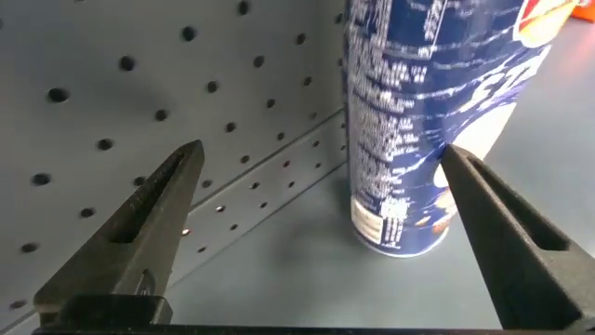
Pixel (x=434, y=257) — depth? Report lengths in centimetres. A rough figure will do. roughly 19 centimetres
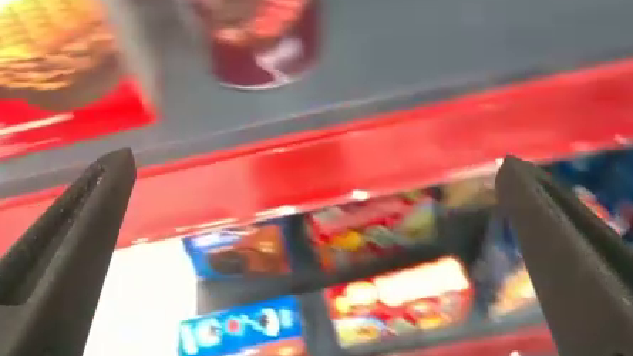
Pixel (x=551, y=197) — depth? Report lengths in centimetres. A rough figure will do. roughly 11 centimetres
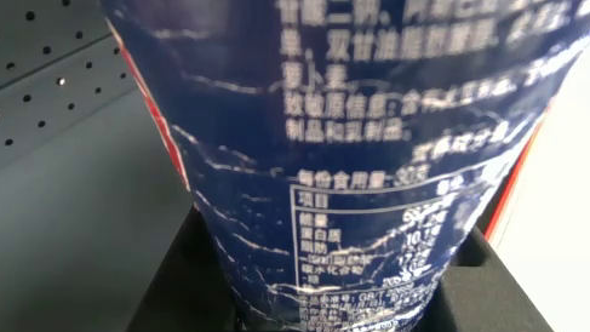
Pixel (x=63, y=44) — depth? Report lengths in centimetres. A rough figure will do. roughly 27 centimetres
